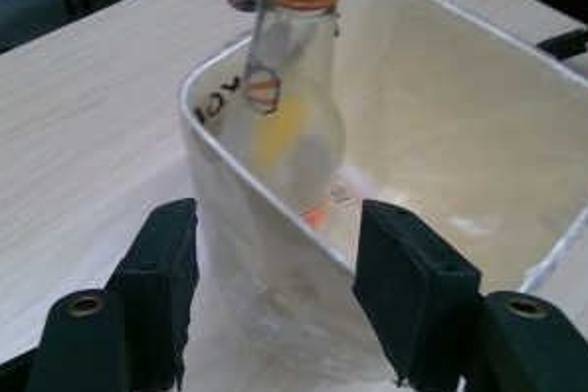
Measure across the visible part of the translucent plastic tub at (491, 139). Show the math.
Actual span ≈ 19.8 cm
Edges: (274, 351), (466, 14)
Apparent span = sqrt((466 - 274)^2 + (351 - 14)^2) = 388 px
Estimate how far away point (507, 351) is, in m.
0.061
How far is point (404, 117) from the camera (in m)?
0.286
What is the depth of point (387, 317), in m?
0.089
